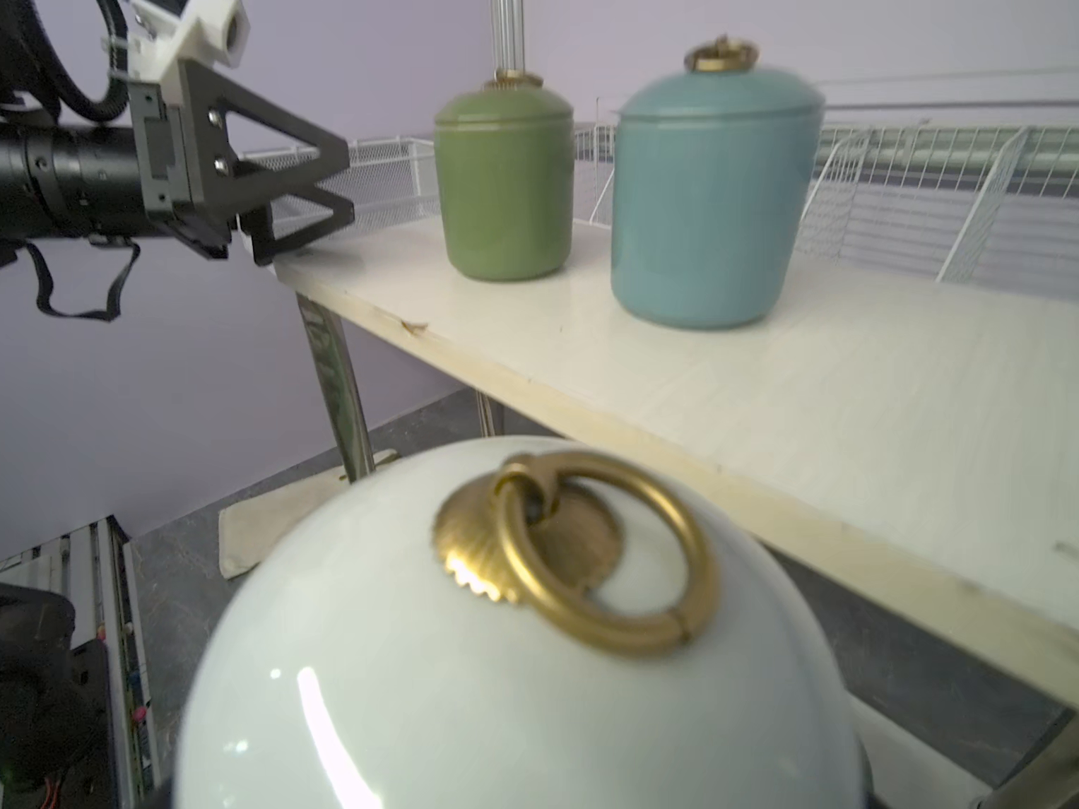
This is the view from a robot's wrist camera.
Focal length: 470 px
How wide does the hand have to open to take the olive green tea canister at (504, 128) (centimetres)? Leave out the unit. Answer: 7.1
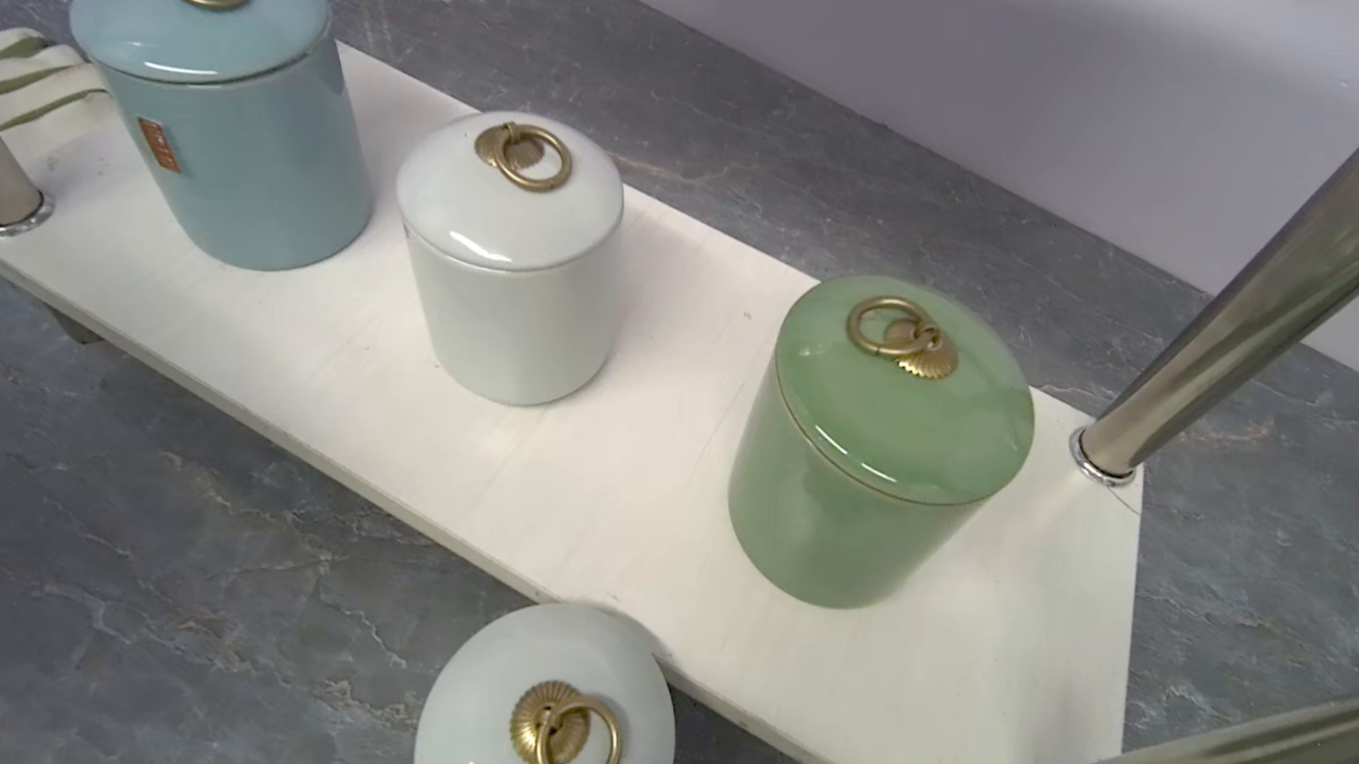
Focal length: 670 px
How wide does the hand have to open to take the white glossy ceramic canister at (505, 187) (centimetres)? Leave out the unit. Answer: 7.0
